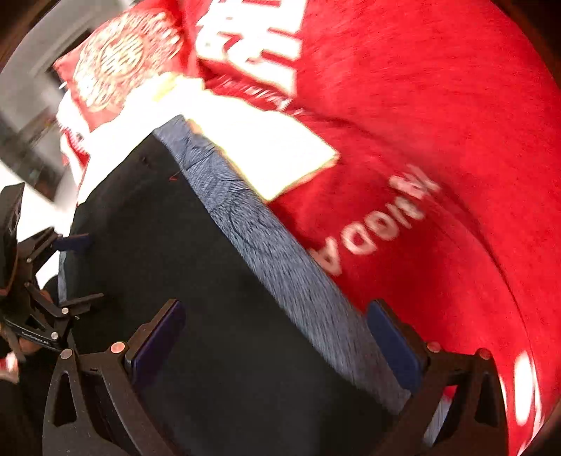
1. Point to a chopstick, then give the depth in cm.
No chopstick in view, so I can't say.
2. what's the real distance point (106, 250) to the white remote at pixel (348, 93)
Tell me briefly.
This photo doesn't show any white remote.
3. Say the depth of the pants at pixel (168, 253). Tell me briefly.
Close to 19.0 centimeters.
